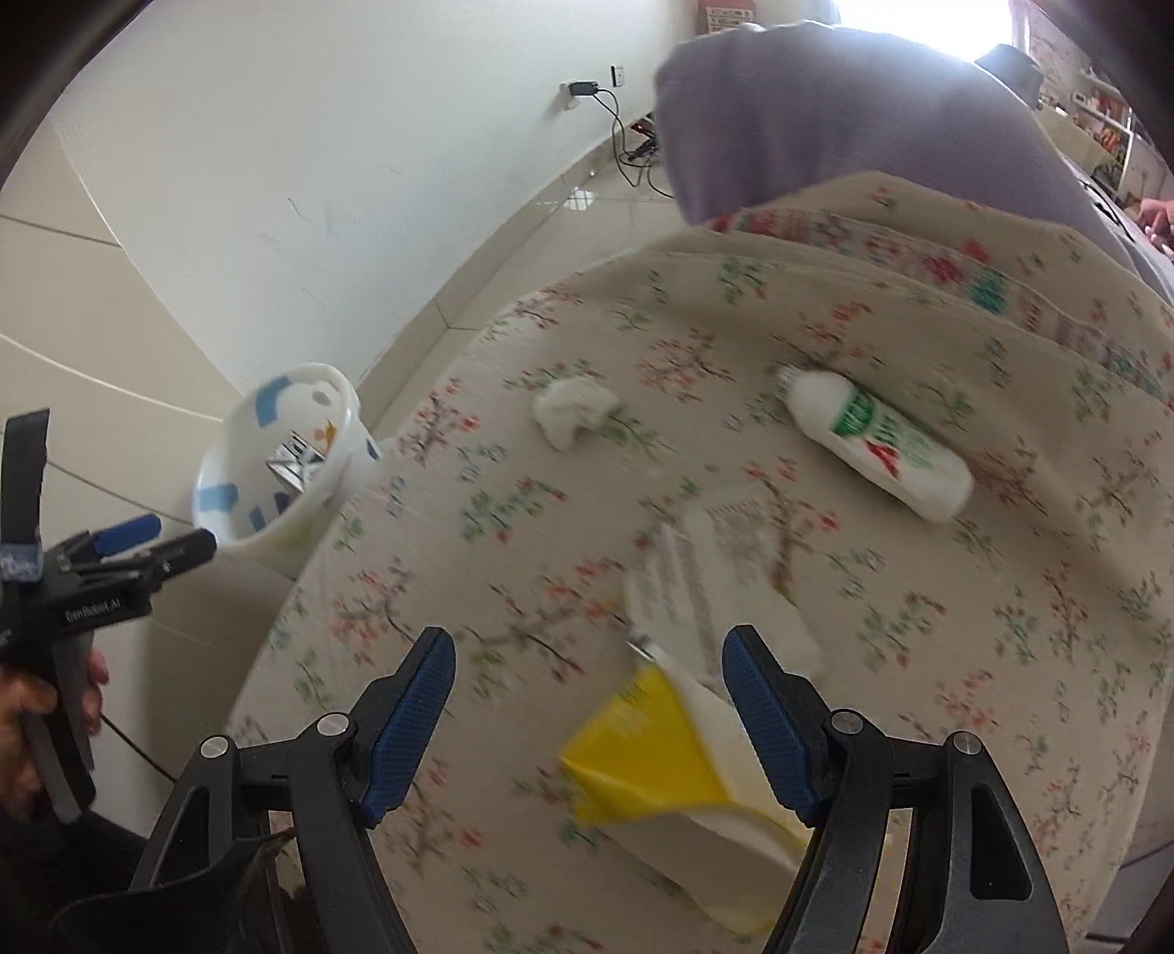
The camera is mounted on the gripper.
For a vector drawn from the white tube to the crumpled tissue in image coordinates, does its horizontal component point left or right? left
The white tube lands on which side, left or right, if the image is flipped top-to-bottom? right
